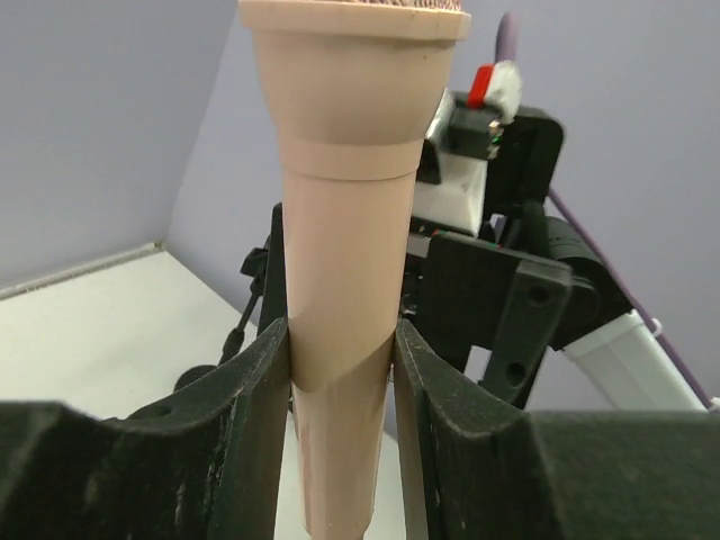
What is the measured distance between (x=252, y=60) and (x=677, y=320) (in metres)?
0.787

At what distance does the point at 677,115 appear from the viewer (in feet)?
1.787

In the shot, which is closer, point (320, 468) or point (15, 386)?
point (320, 468)

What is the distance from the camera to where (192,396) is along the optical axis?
8.4 cm

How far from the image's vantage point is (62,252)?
745mm

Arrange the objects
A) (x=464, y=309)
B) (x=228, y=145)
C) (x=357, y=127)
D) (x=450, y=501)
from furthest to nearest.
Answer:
(x=228, y=145) > (x=464, y=309) > (x=357, y=127) > (x=450, y=501)

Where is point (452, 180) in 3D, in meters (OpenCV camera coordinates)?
(0.040, -0.042, 0.195)

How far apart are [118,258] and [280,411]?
34.04 inches

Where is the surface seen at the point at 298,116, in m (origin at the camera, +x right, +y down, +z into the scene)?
(-0.014, -0.034, 0.095)

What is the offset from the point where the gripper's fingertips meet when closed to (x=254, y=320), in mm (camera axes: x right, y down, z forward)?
(-215, 73, 753)

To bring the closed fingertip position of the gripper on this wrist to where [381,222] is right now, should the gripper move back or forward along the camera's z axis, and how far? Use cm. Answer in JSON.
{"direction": "back", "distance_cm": 3.8}

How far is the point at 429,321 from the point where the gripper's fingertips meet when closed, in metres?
0.072

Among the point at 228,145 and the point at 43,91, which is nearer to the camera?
the point at 43,91

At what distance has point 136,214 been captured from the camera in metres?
0.845

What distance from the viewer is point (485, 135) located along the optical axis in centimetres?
17.1

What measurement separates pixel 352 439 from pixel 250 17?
123mm

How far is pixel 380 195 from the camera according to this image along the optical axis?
10.6 centimetres

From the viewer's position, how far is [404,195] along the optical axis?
0.112 metres

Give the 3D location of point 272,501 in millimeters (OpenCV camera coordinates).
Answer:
(-23, 58, 113)

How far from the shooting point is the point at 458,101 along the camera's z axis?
17.3 cm

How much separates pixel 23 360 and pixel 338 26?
729 millimetres

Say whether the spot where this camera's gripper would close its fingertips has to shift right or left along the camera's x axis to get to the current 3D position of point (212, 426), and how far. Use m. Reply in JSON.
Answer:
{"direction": "left", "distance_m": 0.017}

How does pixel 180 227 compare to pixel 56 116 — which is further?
pixel 180 227

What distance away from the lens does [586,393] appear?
2.317 feet

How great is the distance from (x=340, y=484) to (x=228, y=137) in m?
0.786

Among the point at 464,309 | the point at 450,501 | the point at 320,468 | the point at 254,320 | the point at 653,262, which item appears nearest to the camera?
the point at 450,501

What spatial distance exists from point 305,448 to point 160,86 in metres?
0.721
